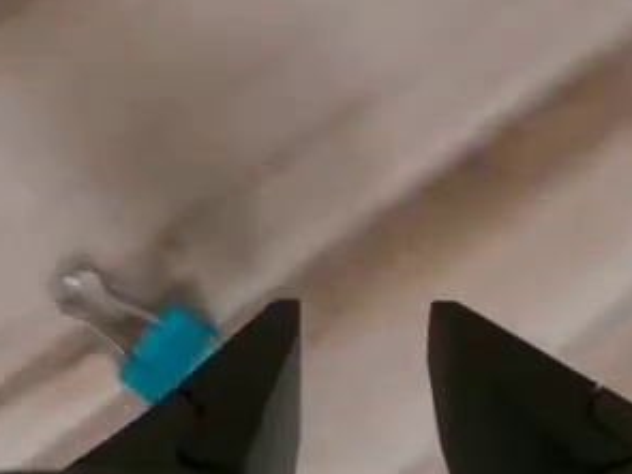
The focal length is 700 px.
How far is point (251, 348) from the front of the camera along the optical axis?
0.282 feet

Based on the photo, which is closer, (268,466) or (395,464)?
(268,466)

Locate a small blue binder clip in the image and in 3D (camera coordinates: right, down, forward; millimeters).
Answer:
[163,350], at (-24, 18, 113)

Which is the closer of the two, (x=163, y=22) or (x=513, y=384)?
(x=513, y=384)

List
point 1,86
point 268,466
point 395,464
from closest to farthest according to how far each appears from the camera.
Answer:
point 268,466, point 1,86, point 395,464

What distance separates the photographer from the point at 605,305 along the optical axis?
133mm

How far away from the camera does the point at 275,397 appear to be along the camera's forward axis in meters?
0.075

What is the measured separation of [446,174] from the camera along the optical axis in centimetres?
12.0

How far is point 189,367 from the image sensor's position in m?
0.114

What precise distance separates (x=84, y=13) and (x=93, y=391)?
59 mm

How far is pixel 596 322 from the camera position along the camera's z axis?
0.133 meters

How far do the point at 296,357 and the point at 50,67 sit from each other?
56mm

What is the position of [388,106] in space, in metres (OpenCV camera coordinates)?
(0.012, -0.022, 0.115)

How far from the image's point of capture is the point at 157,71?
105 mm

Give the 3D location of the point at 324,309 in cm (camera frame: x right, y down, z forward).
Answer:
(0.1, 1.2, 12.0)

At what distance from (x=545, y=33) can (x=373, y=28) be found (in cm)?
3.1

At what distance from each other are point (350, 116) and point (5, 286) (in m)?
0.060

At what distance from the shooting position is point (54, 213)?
0.348ft
